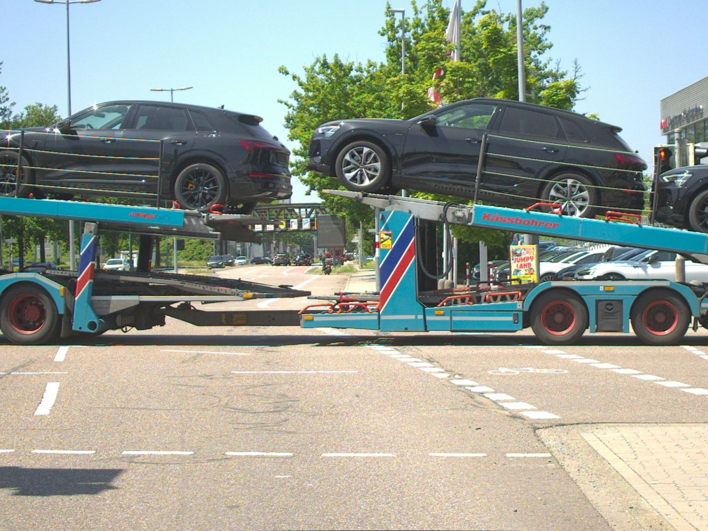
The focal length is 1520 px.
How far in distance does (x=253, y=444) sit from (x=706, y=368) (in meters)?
7.58

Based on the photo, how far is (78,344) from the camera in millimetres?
21784

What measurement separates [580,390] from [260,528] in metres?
7.38

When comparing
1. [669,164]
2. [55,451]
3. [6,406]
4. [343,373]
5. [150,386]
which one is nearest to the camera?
[55,451]

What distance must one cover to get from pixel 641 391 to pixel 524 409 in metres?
1.93

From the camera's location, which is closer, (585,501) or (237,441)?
(585,501)

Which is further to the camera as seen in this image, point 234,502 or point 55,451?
point 55,451

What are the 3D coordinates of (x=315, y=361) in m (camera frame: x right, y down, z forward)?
(-0.46, 1.15, 18.26)

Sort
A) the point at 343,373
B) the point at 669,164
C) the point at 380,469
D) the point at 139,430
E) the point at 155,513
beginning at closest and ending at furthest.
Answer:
the point at 155,513, the point at 380,469, the point at 139,430, the point at 343,373, the point at 669,164

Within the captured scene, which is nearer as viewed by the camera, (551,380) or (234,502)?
(234,502)

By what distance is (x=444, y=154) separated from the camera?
21.0 metres

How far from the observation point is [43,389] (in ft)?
49.4

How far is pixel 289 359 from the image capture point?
1889 cm

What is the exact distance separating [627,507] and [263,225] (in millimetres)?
15363

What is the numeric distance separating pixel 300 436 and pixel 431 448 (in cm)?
110

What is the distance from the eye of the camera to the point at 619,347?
20.0 meters

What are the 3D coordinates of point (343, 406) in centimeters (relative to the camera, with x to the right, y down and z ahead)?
(-10, 125, 1348)

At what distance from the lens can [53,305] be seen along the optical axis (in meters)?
21.9

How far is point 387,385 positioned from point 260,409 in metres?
2.45

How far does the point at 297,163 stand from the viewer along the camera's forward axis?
21448mm

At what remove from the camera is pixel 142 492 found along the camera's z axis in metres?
9.05

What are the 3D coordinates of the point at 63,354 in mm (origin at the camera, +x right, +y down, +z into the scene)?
(-3739, 1138, 19611)

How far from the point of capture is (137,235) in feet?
70.8
